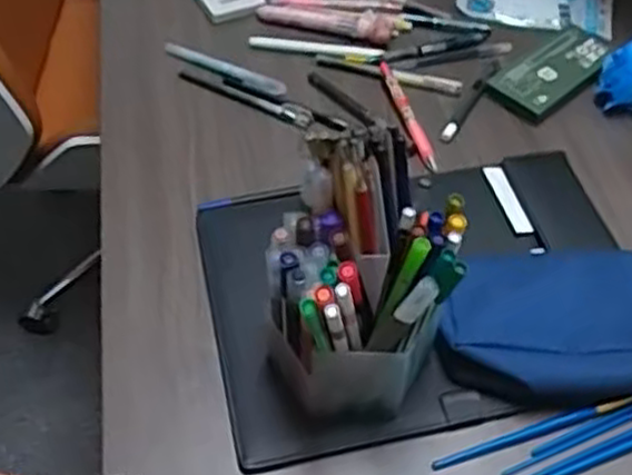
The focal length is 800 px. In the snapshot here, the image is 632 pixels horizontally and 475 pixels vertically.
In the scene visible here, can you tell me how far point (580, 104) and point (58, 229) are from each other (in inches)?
38.33

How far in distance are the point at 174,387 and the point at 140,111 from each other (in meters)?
0.374

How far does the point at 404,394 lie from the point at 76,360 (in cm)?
104.2

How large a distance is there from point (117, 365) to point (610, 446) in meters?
0.347

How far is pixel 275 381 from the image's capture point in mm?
568

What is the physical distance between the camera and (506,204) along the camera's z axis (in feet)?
2.312

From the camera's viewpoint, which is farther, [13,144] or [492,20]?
[13,144]

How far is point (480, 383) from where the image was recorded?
1.842 feet

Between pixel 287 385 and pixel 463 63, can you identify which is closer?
pixel 287 385

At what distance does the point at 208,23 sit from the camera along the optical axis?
862 mm

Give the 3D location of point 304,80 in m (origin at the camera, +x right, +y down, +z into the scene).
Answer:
(-0.011, -0.153, 0.776)

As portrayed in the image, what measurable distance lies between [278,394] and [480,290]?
16.3cm

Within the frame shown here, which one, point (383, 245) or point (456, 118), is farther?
point (456, 118)

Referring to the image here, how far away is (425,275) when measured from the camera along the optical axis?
0.439m

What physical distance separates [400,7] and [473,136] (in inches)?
7.84

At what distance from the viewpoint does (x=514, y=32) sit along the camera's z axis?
2.765ft

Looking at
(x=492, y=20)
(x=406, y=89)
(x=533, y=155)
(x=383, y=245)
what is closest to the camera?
(x=383, y=245)

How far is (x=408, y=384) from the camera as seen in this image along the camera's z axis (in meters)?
0.552

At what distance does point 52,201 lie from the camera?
1.411 meters

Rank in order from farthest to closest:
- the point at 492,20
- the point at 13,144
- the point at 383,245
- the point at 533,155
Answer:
the point at 13,144
the point at 492,20
the point at 533,155
the point at 383,245

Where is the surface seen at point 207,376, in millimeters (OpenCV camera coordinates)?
(-76, 97, 563)

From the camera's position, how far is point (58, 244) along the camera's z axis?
141.8cm

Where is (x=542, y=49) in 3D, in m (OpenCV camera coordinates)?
(0.230, -0.191, 0.799)
